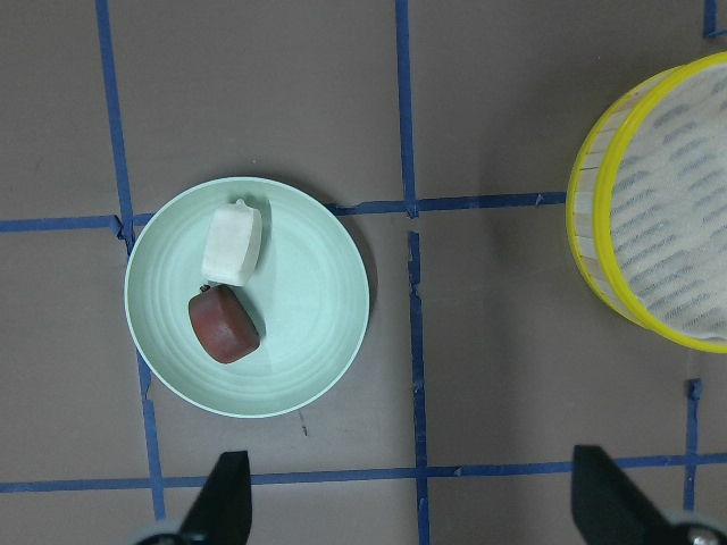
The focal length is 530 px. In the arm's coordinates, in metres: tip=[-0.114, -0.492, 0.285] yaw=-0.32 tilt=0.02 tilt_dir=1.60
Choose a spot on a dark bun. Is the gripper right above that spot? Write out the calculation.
Dark bun: at (225, 324)
Spot straight below the gripper: (385, 307)
Offset right in the picture ≈ -0.128 m
Offset up in the picture ≈ -0.004 m
Picture right, in the arm's axes = (cos(yaw), sin(yaw)) = (cos(-0.32), sin(-0.32)) = (0.949, -0.315)
Picture up, in the arm's axes = (-sin(yaw), cos(yaw)) = (0.315, 0.949)
Move = offset right · picture right + offset up · picture up = -0.128 · (0.949, -0.315) + (-0.004) · (0.315, 0.949) = (-0.123, 0.037) m
New position = tip + move = (-0.114, -0.492) + (-0.123, 0.037) = (-0.237, -0.455) m
Distance to move = √((-0.123)² + 0.037²) = 0.128 m
Lined up (within 0.02 m)? 0.128 ≥ 0.02, so no
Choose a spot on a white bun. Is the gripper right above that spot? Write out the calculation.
White bun: at (231, 243)
Spot straight below the gripper: (385, 307)
Offset right in the picture ≈ -0.121 m
Offset up in the picture ≈ 0.061 m
Picture right, in the arm's axes = (cos(yaw), sin(yaw)) = (cos(-0.32), sin(-0.32)) = (0.949, -0.315)
Picture up, in the arm's axes = (-sin(yaw), cos(yaw)) = (0.315, 0.949)
Move = offset right · picture right + offset up · picture up = -0.121 · (0.949, -0.315) + 0.061 · (0.315, 0.949) = (-0.096, 0.096) m
New position = tip + move = (-0.114, -0.492) + (-0.096, 0.096) = (-0.210, -0.396) m
Distance to move = √((-0.096)² + 0.096²) = 0.136 m
Lined up (within 0.02 m)? 0.136 ≥ 0.02, so no
